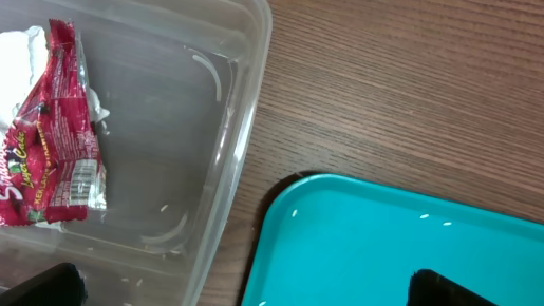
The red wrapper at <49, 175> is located 18.3 centimetres from the end effector's fingertips.
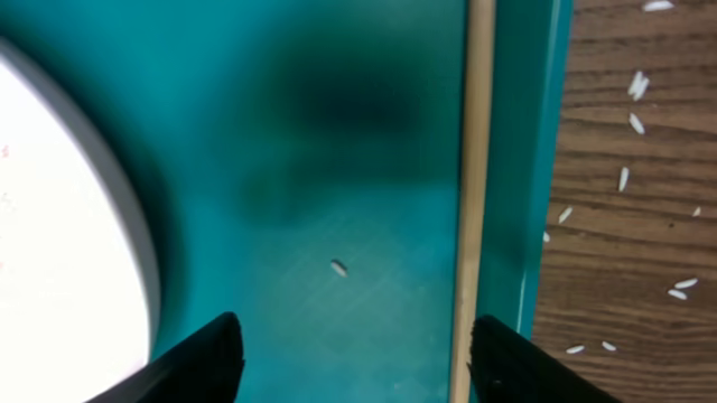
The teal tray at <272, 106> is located 7.0 centimetres from the end effector's fingertips.
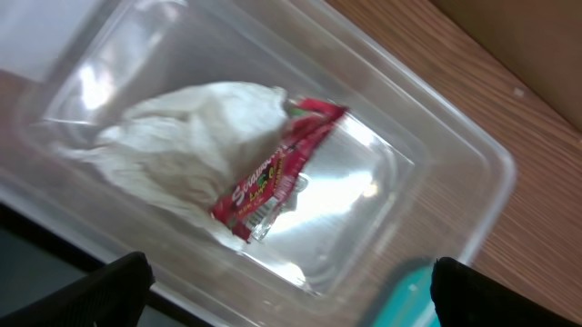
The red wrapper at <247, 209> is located 13.7 centimetres from the end effector's fingertips.
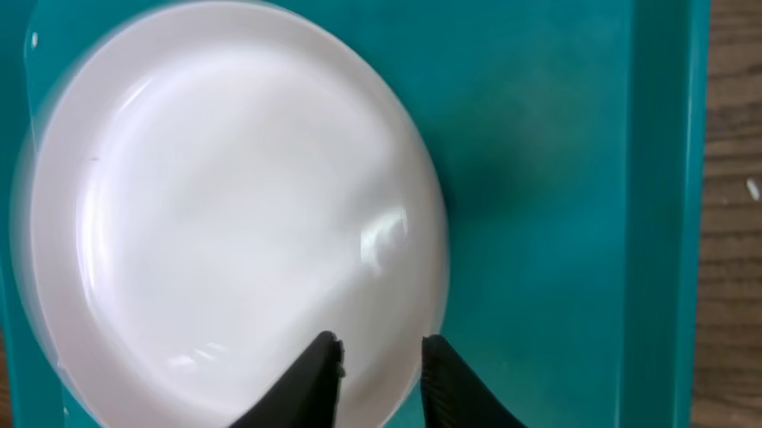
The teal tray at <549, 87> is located 11.1 centimetres from the end effector's fingertips.
